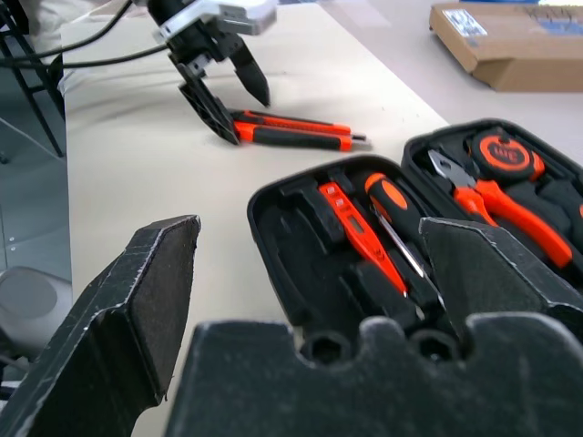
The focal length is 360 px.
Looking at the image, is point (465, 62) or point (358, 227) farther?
point (465, 62)

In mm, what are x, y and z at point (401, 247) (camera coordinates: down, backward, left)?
(22, -260, -81)

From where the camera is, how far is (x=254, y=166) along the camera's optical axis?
1.078 feet

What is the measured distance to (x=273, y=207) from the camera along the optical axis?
0.929 ft

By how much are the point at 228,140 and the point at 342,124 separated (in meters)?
0.120

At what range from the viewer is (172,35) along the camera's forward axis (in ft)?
0.968

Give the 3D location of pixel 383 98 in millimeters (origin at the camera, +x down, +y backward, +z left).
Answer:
(-134, -408, -107)

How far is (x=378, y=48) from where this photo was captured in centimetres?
48.8

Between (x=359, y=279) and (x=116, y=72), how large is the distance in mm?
373

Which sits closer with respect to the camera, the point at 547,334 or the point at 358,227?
the point at 547,334

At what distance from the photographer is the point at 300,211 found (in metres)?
0.286

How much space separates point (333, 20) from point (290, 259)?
43.9 cm

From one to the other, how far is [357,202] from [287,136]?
0.100m

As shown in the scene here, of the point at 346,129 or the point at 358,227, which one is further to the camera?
the point at 346,129

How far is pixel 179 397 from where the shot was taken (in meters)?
0.044

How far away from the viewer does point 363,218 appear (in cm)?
28.1

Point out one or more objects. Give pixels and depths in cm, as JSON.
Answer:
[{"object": "tape measure", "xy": [499, 154], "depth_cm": 31.7}, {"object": "slim orange screwdriver", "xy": [357, 229], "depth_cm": 26.6}, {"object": "black-and-orange-handled screwdriver", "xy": [392, 196], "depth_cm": 28.5}]

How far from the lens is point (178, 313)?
0.265ft
